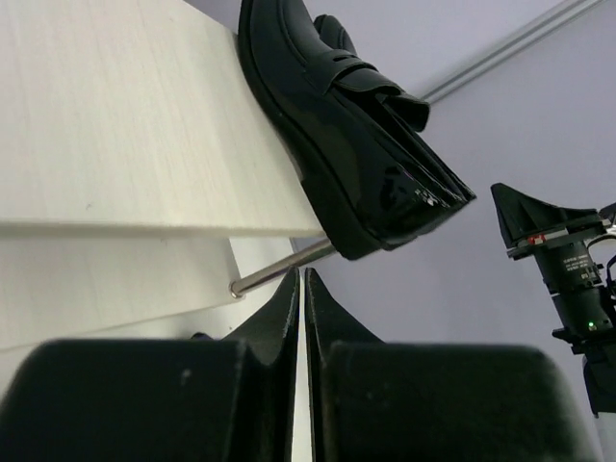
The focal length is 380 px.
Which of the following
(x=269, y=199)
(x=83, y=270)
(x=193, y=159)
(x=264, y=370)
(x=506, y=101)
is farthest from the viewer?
(x=506, y=101)

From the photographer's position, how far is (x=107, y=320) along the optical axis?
434 mm

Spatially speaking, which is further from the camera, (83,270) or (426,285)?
(426,285)

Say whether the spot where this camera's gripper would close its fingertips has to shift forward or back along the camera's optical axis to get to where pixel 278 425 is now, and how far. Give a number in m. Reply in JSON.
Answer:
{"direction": "back", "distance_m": 0.087}

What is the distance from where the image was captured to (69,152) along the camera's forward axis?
163mm

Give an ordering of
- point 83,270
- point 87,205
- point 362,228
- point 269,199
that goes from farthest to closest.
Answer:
point 83,270
point 362,228
point 269,199
point 87,205

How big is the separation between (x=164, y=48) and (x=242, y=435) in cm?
26.9

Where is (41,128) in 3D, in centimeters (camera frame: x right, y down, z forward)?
(-11.2, -4.4, 15.7)

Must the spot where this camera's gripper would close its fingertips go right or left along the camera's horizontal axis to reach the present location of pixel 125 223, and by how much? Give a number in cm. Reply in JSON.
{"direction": "left", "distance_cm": 8.1}

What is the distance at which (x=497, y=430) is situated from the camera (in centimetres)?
3.0

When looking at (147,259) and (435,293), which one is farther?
(435,293)

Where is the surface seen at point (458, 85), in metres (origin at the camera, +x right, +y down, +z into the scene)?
(0.313, -0.310, 0.785)

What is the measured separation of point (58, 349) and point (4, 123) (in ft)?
0.514

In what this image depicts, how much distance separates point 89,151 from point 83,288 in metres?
0.318

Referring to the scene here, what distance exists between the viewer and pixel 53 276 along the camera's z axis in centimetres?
40.9

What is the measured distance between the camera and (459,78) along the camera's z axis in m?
0.776

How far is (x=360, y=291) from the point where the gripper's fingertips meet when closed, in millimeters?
780

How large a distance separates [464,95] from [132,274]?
71.7cm

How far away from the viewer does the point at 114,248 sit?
480 mm

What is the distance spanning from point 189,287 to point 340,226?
12.40 inches

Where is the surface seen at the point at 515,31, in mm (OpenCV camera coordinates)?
(395, -386, 715)

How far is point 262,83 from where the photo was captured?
0.317 meters

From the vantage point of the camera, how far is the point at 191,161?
0.224 metres

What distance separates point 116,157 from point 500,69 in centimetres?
79.7

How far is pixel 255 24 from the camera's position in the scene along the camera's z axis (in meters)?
0.336

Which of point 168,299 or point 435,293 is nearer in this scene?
point 168,299

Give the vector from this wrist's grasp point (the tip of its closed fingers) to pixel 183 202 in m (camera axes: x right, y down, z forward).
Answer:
(-0.065, -0.035, 0.056)
